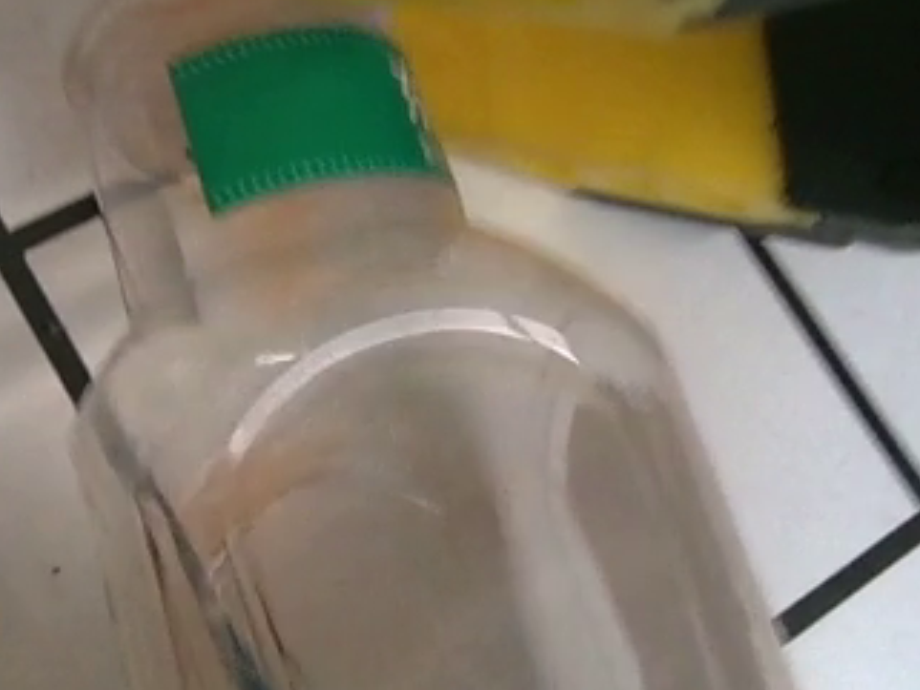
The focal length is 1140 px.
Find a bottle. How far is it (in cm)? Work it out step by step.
Location: (480, 631)
Endpoints: (117, 631), (713, 473)
Span in pixels = √((713 - 117)² + (631 - 473)²) = 617 px
Actual span ≈ 8.6 cm
Distance = focal length × actual span / span in pixels = 1140 × 8.6 / 617 = 15.9 cm
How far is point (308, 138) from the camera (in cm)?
12.5
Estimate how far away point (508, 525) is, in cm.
15.1
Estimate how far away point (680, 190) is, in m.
0.146
